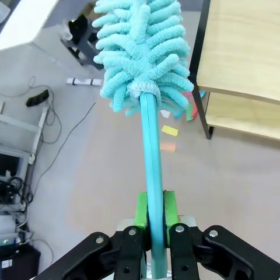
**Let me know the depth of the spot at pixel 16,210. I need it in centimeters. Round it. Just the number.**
177

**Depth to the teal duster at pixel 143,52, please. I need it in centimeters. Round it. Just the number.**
12

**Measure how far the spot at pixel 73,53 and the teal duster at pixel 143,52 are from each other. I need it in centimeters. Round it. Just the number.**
203

